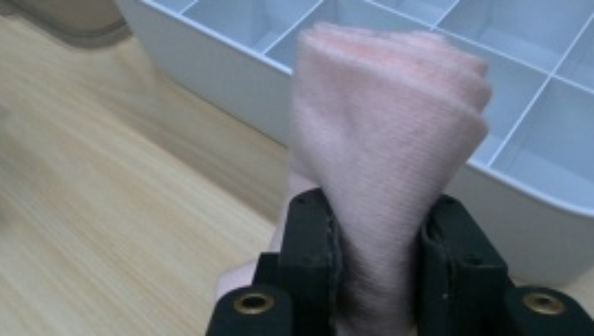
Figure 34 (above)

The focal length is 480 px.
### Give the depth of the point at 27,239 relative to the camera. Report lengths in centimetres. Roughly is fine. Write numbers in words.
Twenty-seven centimetres.

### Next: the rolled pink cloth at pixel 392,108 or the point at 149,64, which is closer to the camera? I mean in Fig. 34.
The rolled pink cloth at pixel 392,108.

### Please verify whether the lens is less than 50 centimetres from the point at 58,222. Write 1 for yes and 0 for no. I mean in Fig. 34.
1

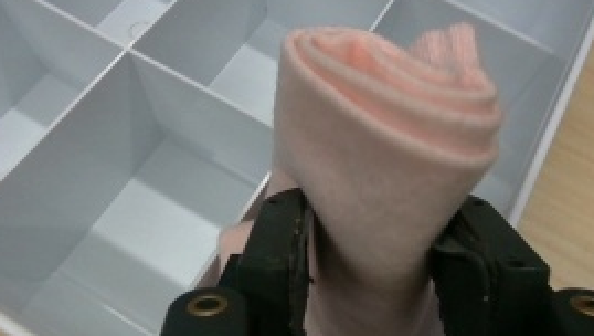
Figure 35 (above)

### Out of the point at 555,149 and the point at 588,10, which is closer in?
The point at 588,10.

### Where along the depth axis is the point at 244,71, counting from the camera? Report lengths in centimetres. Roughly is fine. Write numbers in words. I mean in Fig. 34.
Twenty-three centimetres.

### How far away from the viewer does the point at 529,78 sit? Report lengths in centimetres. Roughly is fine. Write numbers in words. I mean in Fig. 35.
Seventeen centimetres.

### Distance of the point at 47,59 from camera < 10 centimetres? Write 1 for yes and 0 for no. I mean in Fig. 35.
0

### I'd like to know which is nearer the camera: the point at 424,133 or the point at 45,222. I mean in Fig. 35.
The point at 424,133.

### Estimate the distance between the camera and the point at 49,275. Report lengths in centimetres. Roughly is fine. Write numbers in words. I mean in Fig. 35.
Eighteen centimetres.

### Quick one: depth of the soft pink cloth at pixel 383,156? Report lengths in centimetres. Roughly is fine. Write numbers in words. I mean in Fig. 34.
Eight centimetres.

